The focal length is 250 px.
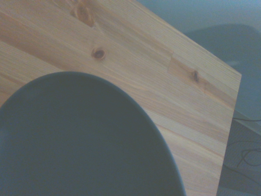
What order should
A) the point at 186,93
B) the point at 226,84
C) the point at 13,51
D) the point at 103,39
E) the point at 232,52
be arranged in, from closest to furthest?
the point at 13,51, the point at 103,39, the point at 186,93, the point at 226,84, the point at 232,52

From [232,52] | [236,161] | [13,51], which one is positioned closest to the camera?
[13,51]

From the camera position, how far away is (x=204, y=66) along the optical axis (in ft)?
1.583

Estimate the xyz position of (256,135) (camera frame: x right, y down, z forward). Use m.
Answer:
(0.815, 0.219, 1.604)

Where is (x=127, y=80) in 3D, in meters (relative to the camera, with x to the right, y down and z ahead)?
(-0.004, -0.034, 0.397)

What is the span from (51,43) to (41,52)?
20 mm

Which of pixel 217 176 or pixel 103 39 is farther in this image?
pixel 217 176

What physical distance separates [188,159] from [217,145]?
0.247 feet

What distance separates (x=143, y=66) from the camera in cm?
41.5

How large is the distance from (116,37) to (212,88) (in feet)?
0.717

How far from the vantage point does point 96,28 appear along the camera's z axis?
0.380m

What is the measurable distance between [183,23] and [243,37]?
0.681 feet

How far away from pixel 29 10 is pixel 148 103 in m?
0.223

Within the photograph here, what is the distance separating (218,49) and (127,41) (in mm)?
649

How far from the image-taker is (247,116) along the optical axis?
1387 mm

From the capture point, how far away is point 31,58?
0.330 meters

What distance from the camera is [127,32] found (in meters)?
0.406

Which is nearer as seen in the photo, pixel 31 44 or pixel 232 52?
pixel 31 44

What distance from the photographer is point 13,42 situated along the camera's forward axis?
1.056 ft

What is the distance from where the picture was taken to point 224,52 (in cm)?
95.2

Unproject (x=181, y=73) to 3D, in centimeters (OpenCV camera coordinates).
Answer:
(9.6, -5.1, 45.3)

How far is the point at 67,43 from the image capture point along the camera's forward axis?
13.99 inches

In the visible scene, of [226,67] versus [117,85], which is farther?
[226,67]
